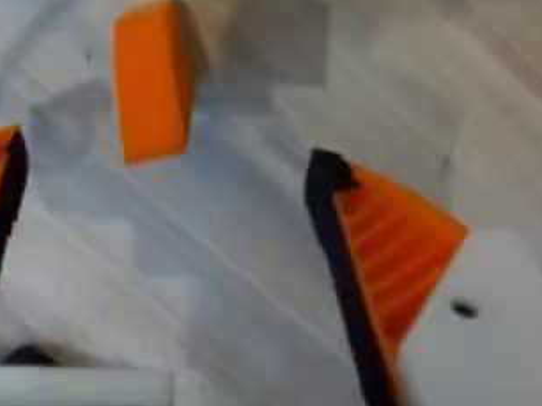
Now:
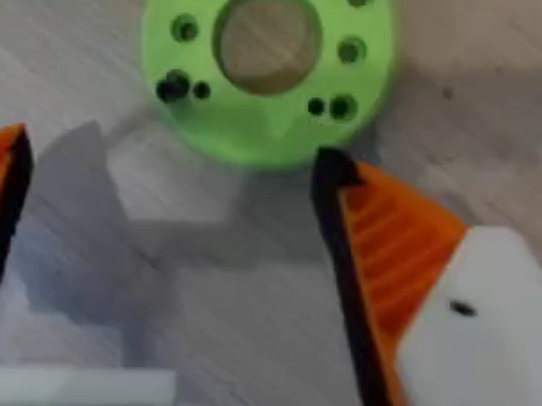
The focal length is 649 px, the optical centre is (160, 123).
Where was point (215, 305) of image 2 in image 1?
out of view
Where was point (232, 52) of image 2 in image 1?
out of view
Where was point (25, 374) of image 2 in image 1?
on the gripper
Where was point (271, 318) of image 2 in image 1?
out of view
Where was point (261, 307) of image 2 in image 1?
out of view
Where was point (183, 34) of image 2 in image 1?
out of view
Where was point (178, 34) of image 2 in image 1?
out of view
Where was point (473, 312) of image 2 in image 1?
on the gripper
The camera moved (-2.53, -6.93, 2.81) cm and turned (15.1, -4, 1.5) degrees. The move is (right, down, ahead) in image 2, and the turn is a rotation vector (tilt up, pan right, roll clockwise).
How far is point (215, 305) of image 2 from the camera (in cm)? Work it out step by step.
Same point in image 1: out of view, so can't triangulate
Depth by eye ≈ 24.9 cm
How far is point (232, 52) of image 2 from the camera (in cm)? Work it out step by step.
Same point in image 1: out of view, so can't triangulate
Depth by eye ≈ 24.3 cm
